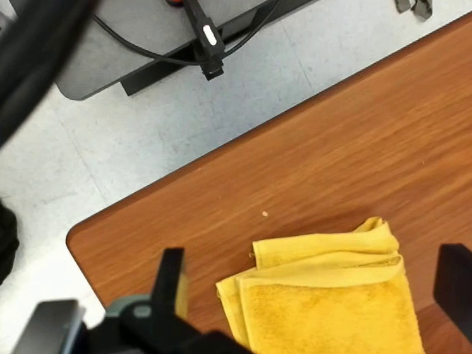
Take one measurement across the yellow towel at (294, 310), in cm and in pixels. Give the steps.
True size ≈ 19.0 cm
Endpoints: (229, 324), (409, 286)
Size in the image = √((409 - 229)² + (324 - 286)²) = 184 px
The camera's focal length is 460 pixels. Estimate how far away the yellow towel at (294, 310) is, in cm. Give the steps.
Distance from the camera = focal length × true size / size in the image = 460 × 19.0 / 184 = 47.5 cm
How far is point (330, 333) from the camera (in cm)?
48.5
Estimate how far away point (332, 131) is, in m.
0.455
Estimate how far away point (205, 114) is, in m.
1.135
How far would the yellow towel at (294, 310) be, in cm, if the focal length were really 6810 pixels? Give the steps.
Distance from the camera = focal length × true size / size in the image = 6810 × 19.0 / 184 = 703.2 cm
